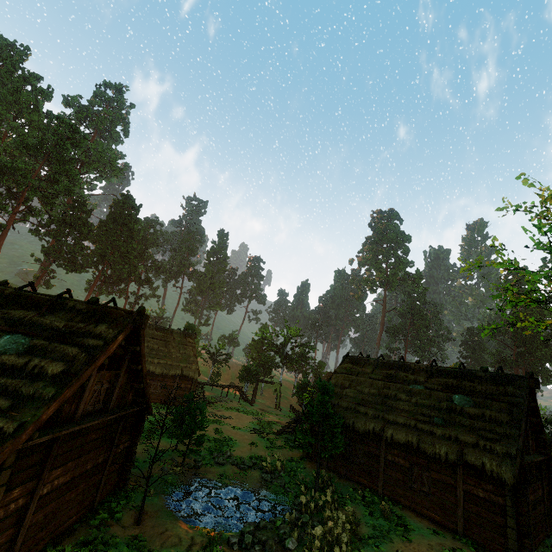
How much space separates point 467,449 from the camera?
13391 millimetres

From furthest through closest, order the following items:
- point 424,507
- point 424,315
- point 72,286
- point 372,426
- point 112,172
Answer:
point 72,286
point 424,315
point 112,172
point 372,426
point 424,507

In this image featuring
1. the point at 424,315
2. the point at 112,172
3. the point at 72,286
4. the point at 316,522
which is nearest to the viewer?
the point at 316,522

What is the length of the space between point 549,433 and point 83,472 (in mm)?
43670

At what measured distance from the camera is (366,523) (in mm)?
13273

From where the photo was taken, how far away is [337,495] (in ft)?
52.0

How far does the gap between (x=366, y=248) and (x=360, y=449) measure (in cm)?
6614

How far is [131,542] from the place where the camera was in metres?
9.97

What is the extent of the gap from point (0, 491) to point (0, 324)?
597 centimetres

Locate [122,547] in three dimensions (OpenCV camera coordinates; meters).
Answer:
(-5.34, 9.41, 9.58)

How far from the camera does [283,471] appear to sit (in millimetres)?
18000

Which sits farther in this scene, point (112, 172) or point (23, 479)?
point (112, 172)

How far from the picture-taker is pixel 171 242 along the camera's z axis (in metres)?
74.2

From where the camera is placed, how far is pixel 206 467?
17.6m

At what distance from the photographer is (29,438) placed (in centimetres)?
723

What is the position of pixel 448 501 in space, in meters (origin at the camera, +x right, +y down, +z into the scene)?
(8.40, 11.01, 13.47)

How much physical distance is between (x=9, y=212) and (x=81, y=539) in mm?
46380

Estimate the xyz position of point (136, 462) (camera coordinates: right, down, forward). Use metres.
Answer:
(-8.21, 11.00, 16.27)

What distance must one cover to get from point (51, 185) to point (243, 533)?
55353 millimetres

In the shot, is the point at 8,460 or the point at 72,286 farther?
the point at 72,286

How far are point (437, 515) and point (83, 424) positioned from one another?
16.6 metres

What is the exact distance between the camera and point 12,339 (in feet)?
30.1

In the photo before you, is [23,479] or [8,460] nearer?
[8,460]
